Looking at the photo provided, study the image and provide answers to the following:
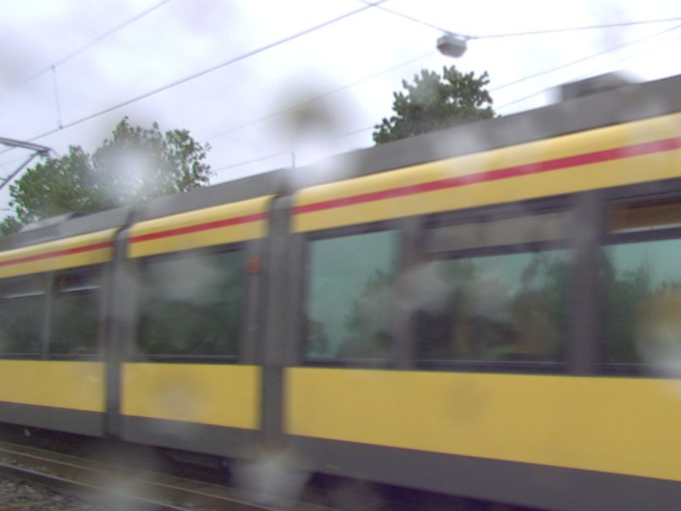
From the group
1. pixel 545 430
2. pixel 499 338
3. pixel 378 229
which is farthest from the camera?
pixel 378 229

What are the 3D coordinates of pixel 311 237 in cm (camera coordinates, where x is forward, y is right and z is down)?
(795, -26, -16)

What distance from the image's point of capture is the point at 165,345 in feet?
31.7

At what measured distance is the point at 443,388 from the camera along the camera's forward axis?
6366 mm

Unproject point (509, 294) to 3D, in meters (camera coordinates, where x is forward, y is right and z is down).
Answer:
(6.07, 1.29, 0.28)

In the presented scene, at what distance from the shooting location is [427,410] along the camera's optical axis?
6452mm

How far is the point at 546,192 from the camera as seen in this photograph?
5.80 metres

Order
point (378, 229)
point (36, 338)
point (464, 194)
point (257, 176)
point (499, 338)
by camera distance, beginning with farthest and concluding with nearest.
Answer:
1. point (36, 338)
2. point (257, 176)
3. point (378, 229)
4. point (464, 194)
5. point (499, 338)

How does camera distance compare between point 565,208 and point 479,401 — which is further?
point 479,401

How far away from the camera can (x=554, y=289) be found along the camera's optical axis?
568 centimetres

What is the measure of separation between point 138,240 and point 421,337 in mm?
5118

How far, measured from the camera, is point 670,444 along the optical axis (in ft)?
15.9

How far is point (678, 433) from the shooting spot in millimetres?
4797

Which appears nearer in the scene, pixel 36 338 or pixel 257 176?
pixel 257 176

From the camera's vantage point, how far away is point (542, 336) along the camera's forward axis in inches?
223

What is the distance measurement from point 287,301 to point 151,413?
2882 mm

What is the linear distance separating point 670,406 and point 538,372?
1102mm

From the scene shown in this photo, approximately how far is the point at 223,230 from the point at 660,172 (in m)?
5.20

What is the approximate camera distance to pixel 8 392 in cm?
1332

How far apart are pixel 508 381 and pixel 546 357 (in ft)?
1.08

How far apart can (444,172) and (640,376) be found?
7.97 ft

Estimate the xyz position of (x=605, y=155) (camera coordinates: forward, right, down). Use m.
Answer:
(5.51, 1.85, -0.68)

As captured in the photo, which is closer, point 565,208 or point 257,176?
point 565,208
